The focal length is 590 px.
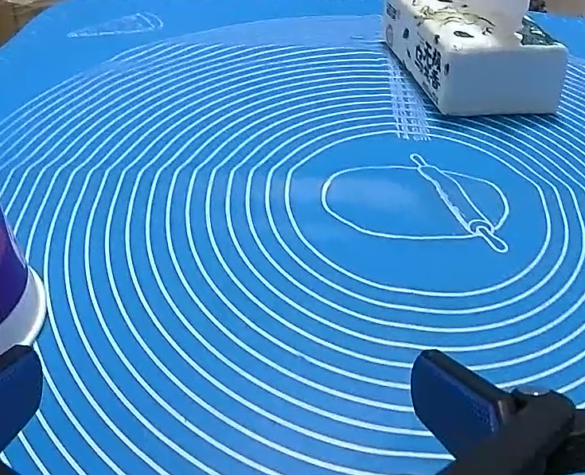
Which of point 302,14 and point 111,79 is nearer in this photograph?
point 111,79

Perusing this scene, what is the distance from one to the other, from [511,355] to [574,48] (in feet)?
1.20

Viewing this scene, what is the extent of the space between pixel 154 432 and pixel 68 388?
0.128 ft

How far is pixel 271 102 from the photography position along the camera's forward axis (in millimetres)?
374

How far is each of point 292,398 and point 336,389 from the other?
0.63 inches

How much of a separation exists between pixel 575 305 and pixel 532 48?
176mm

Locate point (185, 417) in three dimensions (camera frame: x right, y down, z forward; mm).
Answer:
(-36, 63, 198)

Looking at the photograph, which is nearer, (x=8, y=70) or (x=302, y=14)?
(x=8, y=70)

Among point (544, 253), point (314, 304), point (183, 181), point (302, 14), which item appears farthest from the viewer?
point (302, 14)

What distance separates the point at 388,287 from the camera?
0.25m

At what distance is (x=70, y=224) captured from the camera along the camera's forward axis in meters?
0.28

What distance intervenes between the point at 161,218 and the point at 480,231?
0.506 feet

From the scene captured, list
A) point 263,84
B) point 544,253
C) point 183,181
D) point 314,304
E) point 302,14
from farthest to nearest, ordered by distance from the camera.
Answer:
point 302,14, point 263,84, point 183,181, point 544,253, point 314,304

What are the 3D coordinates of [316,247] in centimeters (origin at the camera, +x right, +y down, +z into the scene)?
(1.1, 0.5, 26.7)

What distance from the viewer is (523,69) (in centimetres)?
34.3

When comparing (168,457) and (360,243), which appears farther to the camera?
(360,243)

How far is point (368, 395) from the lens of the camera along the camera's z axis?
20.7 cm

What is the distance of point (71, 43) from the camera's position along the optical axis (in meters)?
0.47

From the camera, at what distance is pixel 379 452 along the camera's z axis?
0.19m

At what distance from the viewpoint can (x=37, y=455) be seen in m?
0.18

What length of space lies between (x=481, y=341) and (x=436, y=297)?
0.03m

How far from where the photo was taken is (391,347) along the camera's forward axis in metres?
0.22

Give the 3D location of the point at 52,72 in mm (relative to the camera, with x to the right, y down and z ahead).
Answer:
(-182, -126, 417)
